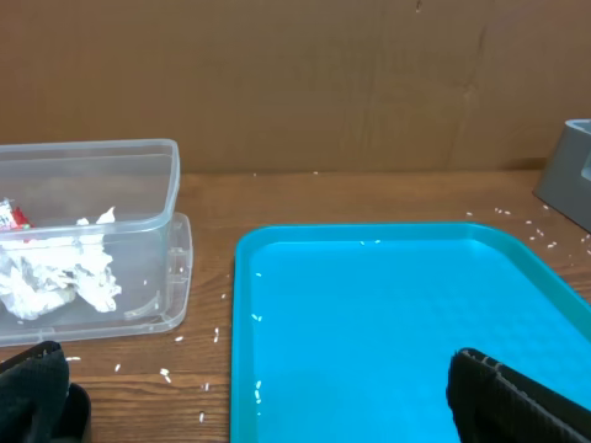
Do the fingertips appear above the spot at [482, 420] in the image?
yes
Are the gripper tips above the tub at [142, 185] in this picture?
no
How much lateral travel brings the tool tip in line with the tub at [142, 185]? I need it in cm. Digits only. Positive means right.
-13.4
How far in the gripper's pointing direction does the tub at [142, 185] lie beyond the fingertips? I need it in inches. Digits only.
13.9
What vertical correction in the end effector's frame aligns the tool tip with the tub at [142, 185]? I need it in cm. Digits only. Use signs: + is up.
-8.9
